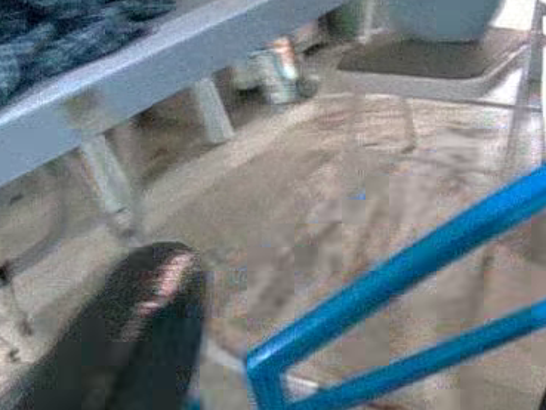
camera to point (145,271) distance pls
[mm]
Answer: 87 millimeters from the camera.
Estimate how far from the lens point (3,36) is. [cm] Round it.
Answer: That's 57 centimeters.
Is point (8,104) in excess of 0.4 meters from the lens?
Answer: Yes.
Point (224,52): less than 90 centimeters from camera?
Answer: Yes.
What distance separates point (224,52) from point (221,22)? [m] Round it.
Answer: That's roughly 0.03 meters.
